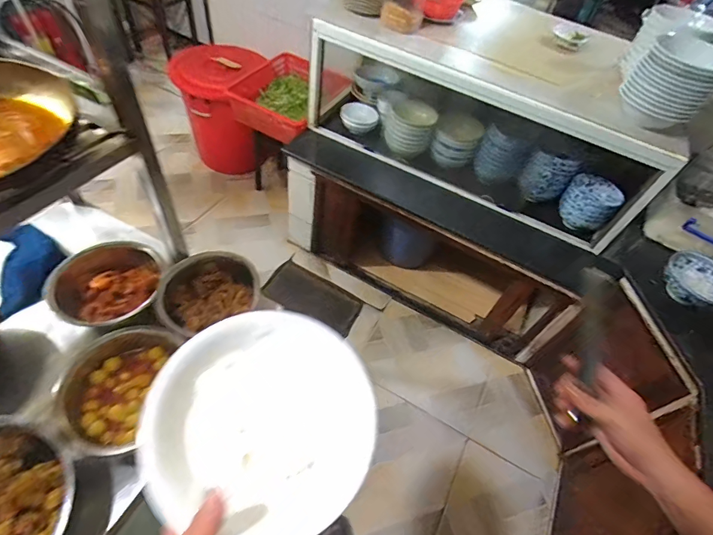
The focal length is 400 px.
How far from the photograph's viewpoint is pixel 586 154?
1.163m

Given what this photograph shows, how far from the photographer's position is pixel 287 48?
1920 millimetres

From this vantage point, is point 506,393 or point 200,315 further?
point 506,393

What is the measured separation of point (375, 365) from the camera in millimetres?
1514

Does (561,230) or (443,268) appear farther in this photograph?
(443,268)

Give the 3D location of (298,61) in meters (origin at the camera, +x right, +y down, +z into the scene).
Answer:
(-0.268, -0.951, 1.818)

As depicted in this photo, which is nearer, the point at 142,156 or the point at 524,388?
the point at 142,156

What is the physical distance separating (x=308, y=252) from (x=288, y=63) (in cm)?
88.2

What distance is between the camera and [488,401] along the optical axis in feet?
4.750

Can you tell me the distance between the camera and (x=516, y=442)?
1373 mm

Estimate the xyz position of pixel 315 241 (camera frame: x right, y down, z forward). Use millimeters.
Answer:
(-179, -116, 1741)

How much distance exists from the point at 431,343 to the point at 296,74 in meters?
1.332

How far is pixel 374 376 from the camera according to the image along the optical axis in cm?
149.5

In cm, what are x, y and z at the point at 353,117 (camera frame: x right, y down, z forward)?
(-1.2, -57.6, 151.1)

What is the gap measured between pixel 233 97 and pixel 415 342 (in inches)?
47.75

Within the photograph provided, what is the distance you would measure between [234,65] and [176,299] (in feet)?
4.602

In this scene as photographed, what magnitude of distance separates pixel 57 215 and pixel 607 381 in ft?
3.622

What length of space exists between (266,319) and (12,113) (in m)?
0.506

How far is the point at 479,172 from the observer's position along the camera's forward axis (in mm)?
1474

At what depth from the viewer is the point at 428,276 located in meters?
1.684

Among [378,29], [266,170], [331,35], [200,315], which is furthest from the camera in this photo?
[266,170]

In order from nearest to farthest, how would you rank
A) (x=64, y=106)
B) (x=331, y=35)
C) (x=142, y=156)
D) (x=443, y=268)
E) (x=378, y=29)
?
(x=64, y=106)
(x=142, y=156)
(x=331, y=35)
(x=378, y=29)
(x=443, y=268)

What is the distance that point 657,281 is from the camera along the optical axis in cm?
104.5
